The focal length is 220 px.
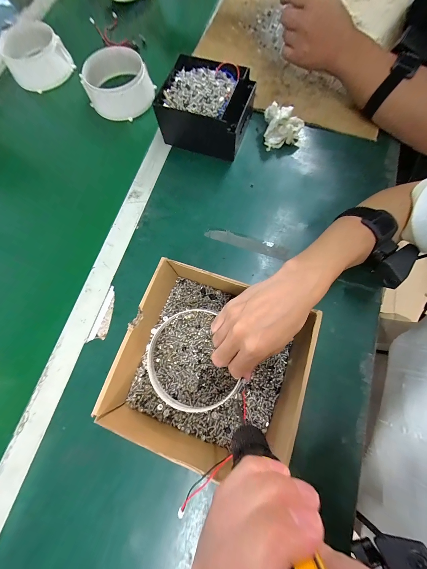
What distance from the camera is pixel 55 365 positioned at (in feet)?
1.027

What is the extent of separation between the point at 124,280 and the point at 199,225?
5.87 inches

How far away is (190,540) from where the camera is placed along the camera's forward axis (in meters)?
0.258

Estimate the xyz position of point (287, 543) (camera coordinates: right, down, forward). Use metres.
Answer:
(0.026, 0.090, 0.077)

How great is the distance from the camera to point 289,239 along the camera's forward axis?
13.98 inches

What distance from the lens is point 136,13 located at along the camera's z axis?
60.8 centimetres

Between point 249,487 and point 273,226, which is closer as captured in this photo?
point 249,487

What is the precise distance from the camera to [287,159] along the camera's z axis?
39.7 centimetres

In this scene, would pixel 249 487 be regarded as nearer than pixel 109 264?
Yes

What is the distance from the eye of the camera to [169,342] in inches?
12.26

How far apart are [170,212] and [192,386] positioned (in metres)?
0.276

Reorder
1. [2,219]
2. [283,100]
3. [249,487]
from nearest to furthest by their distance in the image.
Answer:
[249,487]
[283,100]
[2,219]

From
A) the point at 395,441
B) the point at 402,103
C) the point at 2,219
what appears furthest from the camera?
the point at 2,219

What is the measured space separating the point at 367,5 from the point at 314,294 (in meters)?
0.785

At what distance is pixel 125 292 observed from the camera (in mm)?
339

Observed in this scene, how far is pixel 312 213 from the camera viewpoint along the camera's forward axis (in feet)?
1.209

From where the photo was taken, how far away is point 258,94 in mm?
442

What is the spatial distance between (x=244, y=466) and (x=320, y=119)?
526 mm

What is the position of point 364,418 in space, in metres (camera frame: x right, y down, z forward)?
(0.195, 0.173, 0.286)

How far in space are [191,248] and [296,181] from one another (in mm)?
222

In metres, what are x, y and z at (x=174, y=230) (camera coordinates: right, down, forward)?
(-0.065, -0.090, 0.369)

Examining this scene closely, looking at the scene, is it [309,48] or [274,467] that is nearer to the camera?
[274,467]

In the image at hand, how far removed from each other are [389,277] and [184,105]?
39.0 centimetres
